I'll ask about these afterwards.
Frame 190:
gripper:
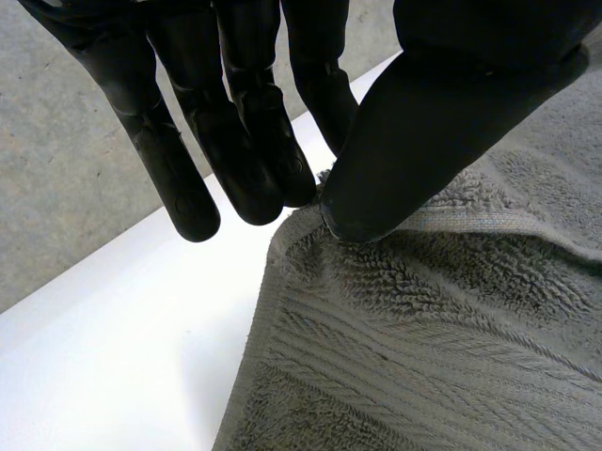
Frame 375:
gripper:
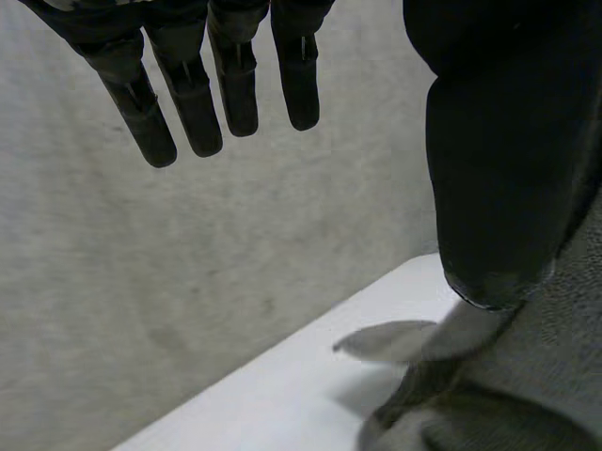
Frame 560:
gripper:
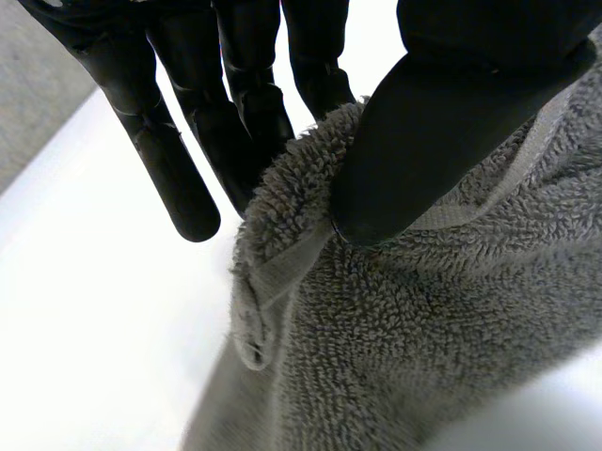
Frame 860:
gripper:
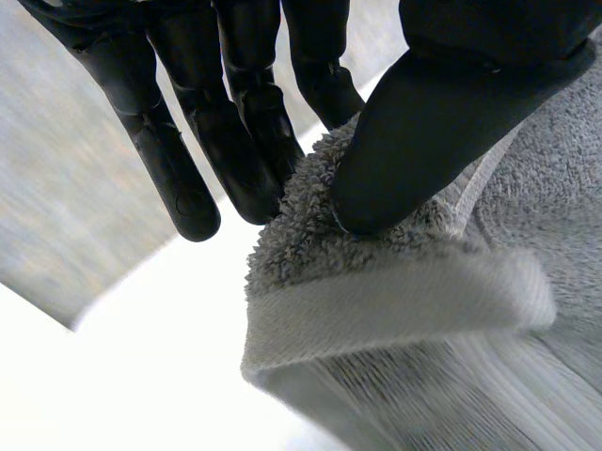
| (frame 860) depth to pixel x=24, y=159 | 57.6 centimetres |
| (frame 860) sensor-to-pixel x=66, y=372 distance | 55.9 centimetres |
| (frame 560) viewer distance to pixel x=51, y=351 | 30.2 centimetres |
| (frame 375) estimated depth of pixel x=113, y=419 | 50.6 centimetres |
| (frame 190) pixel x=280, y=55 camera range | 71.3 centimetres |
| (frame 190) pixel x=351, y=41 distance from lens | 79.7 centimetres |
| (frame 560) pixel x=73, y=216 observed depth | 40.4 centimetres |
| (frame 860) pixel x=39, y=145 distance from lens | 58.0 centimetres |
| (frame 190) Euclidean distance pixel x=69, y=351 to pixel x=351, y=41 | 76.3 centimetres |
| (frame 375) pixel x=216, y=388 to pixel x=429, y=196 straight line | 73.0 centimetres |
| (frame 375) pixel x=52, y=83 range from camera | 51.0 centimetres |
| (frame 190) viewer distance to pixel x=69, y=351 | 36.6 centimetres |
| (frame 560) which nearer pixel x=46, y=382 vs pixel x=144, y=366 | pixel x=144, y=366 |
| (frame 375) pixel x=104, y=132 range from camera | 54.3 centimetres |
